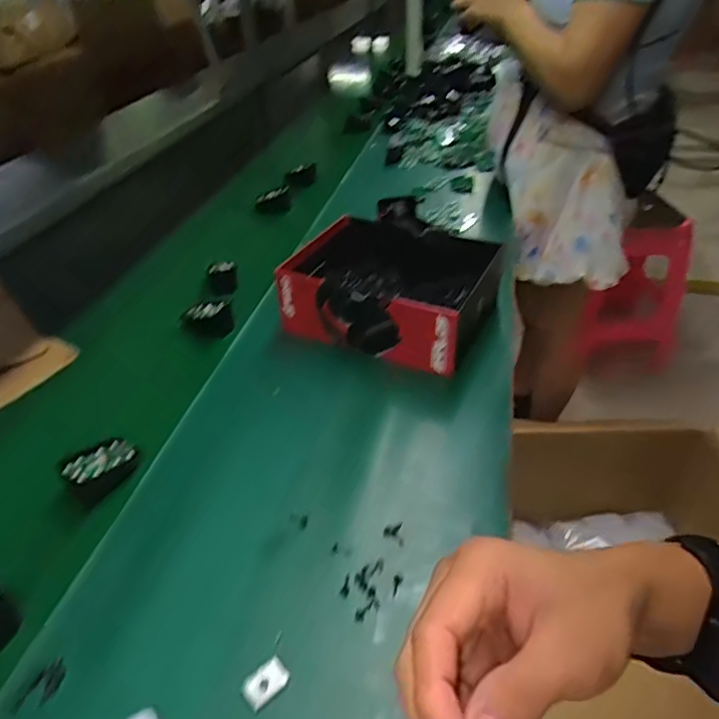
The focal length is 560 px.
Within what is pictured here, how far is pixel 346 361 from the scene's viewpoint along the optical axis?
2.209 ft

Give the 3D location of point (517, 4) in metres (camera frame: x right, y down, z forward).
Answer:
(0.252, -0.566, 0.895)

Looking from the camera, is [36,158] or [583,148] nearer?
[583,148]

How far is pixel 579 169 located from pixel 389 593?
0.79m

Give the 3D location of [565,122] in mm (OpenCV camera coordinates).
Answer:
(347, -400, 945)

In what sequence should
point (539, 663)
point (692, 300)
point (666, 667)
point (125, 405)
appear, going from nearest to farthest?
point (539, 663) < point (666, 667) < point (125, 405) < point (692, 300)

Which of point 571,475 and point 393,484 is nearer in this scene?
point 393,484

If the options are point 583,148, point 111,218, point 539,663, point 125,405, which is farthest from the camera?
point 111,218

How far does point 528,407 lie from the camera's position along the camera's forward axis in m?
1.59

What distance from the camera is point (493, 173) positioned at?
116.2 centimetres

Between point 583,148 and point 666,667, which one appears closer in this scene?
point 666,667

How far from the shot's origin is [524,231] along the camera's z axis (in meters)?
1.00

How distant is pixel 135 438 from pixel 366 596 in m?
0.38

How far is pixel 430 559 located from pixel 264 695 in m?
0.16

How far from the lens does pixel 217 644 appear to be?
16.39 inches

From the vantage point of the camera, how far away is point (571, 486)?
3.584 feet

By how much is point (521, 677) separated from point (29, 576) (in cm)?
62.7

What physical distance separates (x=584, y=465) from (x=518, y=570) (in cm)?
89.7

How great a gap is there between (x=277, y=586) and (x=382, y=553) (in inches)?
3.46

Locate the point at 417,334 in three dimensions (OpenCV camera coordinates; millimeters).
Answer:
(65, -28, 629)

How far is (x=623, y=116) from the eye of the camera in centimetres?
95.8

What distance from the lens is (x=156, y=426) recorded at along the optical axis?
68.8cm

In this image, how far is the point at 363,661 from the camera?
0.41m
